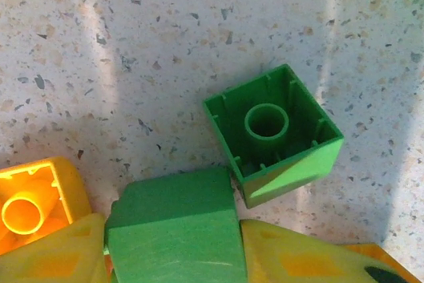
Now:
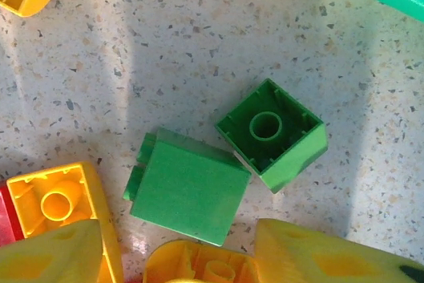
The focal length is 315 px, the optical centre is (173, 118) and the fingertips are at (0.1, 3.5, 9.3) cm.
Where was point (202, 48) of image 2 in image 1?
[212, 7]
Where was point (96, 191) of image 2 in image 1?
[75, 194]
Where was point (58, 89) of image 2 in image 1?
[24, 62]
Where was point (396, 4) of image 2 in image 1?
out of view
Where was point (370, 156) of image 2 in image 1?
[419, 146]
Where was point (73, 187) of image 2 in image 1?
[45, 191]
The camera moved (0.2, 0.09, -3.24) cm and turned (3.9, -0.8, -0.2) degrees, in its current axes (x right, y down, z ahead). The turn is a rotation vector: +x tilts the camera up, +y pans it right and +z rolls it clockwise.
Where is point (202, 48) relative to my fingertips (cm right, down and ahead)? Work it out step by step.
Same point in image 1: (212, 7)
Lens distortion: small
Without the rotation = (212, 7) rotated by (-3.9, 0.8, 0.2) degrees = (216, 31)
Parallax in y = 31 - 48 = -17 px
Pixels from centre = 31 - 118 = -87 px
Depth = (focal length * move down - pixels from centre * move ahead) / parallax = (315 * 0.09 - (-87) * (-3.24)) / (-17) = (28.35 - 281.88) / (-17) = -253.53 / (-17) = 14.9 cm
Right of the camera = (x - centre x) * depth / focal length = (202 - 173) * 14.9 / 315 = 1.4 cm
Down from the camera = (y - centre y) * depth / focal length = (48 - 118) * 14.9 / 315 = -3.3 cm
From the fingertips = (right, down, depth) - fingertips = (1.4, -3.3, 14.9) - (0.1, 3.5, 9.3) = (1.3, -6.8, 5.6) cm
Between the fingers? no
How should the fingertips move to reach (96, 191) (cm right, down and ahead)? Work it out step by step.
Same point in image 1: (75, 194)
Lens distortion: small
Without the rotation = (75, 194) rotated by (-3.9, 0.8, 0.2) degrees = (78, 216)
Parallax in y = 216 - 191 = 25 px
Pixels from centre = 216 - 118 = 98 px
Depth = (focal length * move down - pixels from centre * move ahead) / parallax = (315 * 0.09 - 98 * (-3.24)) / 25 = (28.35 - (-317.52)) / 25 = 345.87 / 25 = 13.8 cm
Right of the camera = (x - centre x) * depth / focal length = (96 - 173) * 13.8 / 315 = -3.4 cm
Down from the camera = (y - centre y) * depth / focal length = (191 - 118) * 13.8 / 315 = 3.2 cm
From the fingertips = (right, down, depth) - fingertips = (-3.4, 3.2, 13.8) - (0.1, 3.5, 9.3) = (-3.5, -0.3, 4.5) cm
Between the fingers? no
